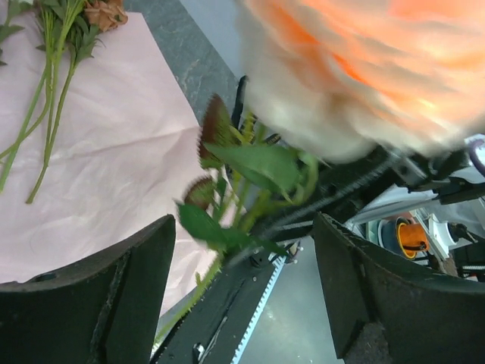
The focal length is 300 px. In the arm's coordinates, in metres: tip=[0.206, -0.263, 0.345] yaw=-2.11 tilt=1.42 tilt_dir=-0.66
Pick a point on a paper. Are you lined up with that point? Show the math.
Paper: at (123, 159)
Going straight down, the gripper lands at: (75, 294)
Gap right in the picture ≈ 0.019 m
Gap up in the picture ≈ 0.208 m
Picture right, in the arm's axes = (cos(yaw), sin(yaw)) = (cos(-2.11), sin(-2.11)) = (-0.513, -0.858)
Picture up, in the arm's axes = (-sin(yaw), cos(yaw)) = (0.858, -0.513)
Move = gap right × picture right + gap up × picture up = 0.019 × (-0.513, -0.858) + 0.208 × (0.858, -0.513) = (0.169, -0.123) m
Goal = tip + move = (0.206, -0.263) + (0.169, -0.123) = (0.375, -0.386) m
Length of the move = √(0.169² + (-0.123)²) = 0.209 m
Lined up (within 0.02 m)? 0.209 ≥ 0.02, so no
